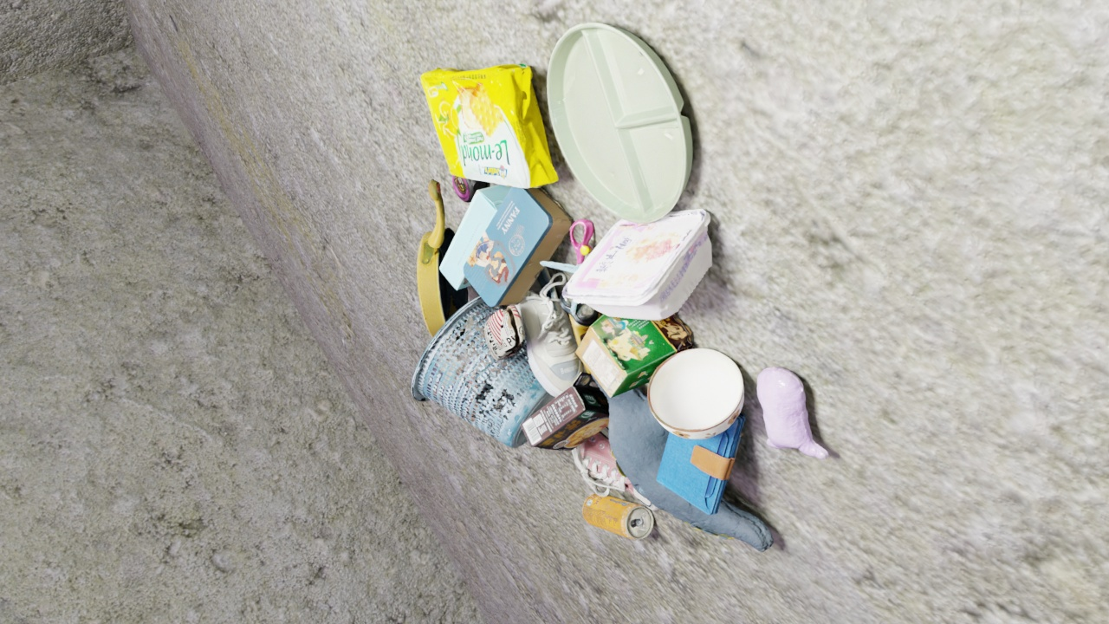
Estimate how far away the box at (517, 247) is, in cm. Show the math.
Edge pixels: (550, 195), (483, 301)
Actual span ≈ 17.5 cm
Span in the image = √((550 - 483)² + (301 - 195)²) = 125 px
Focal length ≈ 800 px
Distance = focal length · actual span / span in the image = 800 · 17.5 / 125 = 112.0 cm
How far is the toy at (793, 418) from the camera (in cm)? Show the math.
Edge pixels: (774, 367), (807, 455)
Actual span ≈ 10.4 cm
Span in the image = √((807 - 774)² + (455 - 367)²) = 94 px
Distance = focal length · actual span / span in the image = 800 · 10.4 / 94 = 88.5 cm
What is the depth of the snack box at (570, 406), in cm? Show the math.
Edge pixels: (531, 445), (600, 389)
Actual span ≈ 13.0 cm
Span in the image = √((600 - 531)² + (445 - 389)²) = 89 px
Distance = focal length · actual span / span in the image = 800 · 13.0 / 89 = 116.9 cm
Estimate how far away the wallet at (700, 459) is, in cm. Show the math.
Edge pixels: (739, 416), (710, 514)
Actual span ≈ 13.0 cm
Span in the image = √((739 - 710)² + (514 - 416)²) = 102 px
Distance = focal length · actual span / span in the image = 800 · 13.0 / 102 = 102.0 cm
